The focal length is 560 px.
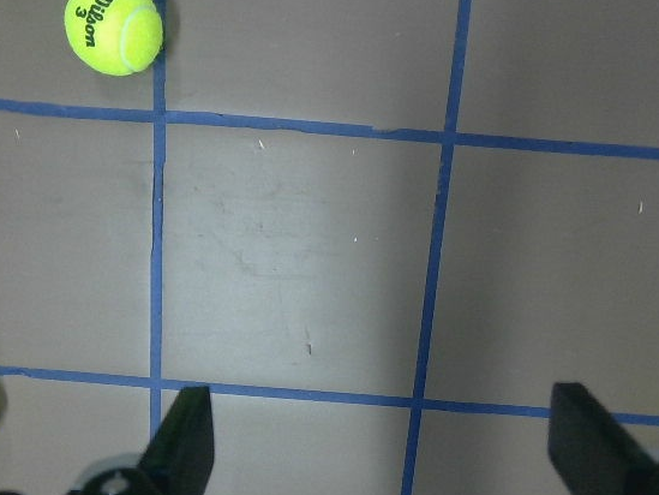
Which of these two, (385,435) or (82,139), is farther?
(385,435)

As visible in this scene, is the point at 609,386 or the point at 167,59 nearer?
the point at 167,59

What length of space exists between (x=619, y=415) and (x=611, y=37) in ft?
1.075

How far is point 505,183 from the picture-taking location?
467mm

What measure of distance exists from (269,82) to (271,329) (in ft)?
0.689

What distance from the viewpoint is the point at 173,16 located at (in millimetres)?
449

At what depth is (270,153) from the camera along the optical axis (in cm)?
46.7

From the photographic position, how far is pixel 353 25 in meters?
0.447

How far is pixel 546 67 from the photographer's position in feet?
1.471

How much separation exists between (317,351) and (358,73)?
23.9 cm

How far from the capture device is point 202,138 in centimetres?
46.7

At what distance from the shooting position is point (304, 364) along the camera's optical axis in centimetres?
50.3

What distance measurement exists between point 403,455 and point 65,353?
322 millimetres

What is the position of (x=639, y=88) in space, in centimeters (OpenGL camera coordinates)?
(24.9, 12.8, -45.0)

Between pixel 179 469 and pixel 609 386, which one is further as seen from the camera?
pixel 609 386

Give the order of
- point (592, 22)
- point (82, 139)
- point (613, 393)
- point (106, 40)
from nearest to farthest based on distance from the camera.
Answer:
1. point (106, 40)
2. point (592, 22)
3. point (82, 139)
4. point (613, 393)

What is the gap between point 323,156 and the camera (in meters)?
0.467

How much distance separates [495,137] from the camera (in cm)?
46.0

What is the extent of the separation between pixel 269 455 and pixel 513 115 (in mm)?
371

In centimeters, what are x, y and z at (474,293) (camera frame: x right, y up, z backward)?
(12.6, -4.0, -48.6)

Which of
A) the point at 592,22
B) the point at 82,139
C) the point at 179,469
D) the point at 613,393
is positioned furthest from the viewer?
the point at 613,393

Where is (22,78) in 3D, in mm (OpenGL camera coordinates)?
(-249, 137, -461)

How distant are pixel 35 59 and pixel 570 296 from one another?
0.487m
